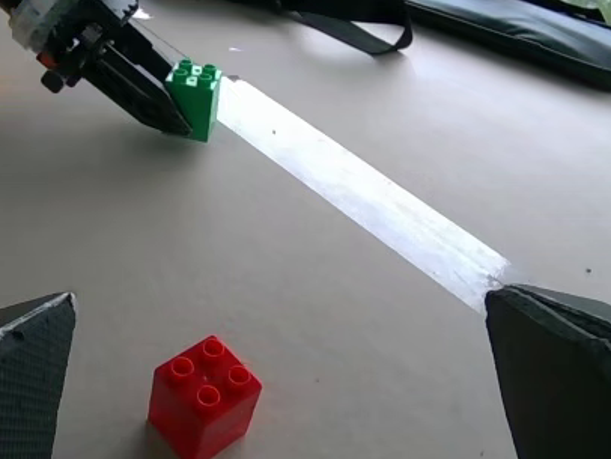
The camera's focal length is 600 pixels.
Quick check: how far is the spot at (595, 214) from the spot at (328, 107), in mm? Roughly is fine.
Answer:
Roughly 207 mm.
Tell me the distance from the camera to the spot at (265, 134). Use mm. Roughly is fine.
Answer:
Roughly 421 mm.
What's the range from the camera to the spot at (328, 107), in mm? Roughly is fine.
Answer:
Roughly 473 mm.
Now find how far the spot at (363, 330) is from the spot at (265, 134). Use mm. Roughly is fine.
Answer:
Roughly 175 mm.
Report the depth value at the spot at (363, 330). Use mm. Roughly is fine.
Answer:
Roughly 307 mm.
